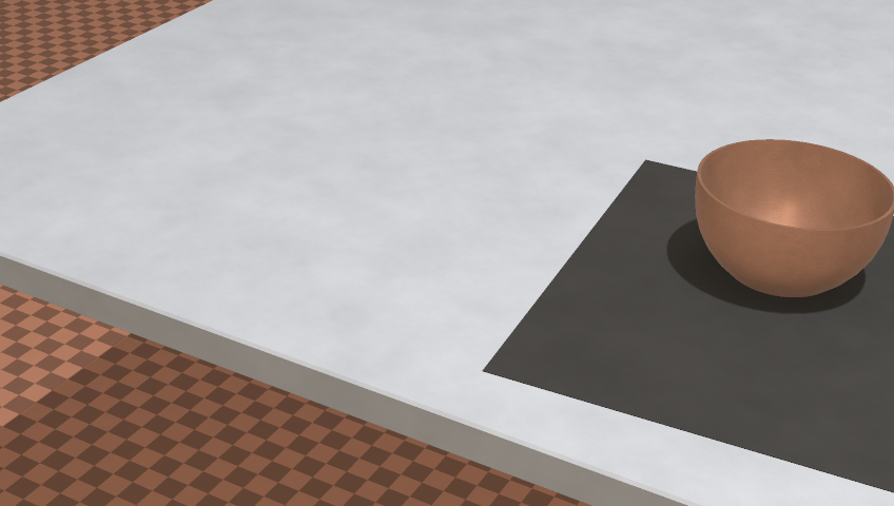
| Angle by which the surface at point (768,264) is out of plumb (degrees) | 16 deg |
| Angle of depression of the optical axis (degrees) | 31 deg |
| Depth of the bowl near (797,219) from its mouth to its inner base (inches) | 2.5 in |
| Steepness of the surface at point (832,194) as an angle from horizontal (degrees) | 74 deg |
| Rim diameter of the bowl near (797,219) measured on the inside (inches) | 5.3 in |
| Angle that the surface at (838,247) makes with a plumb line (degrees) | 4 deg |
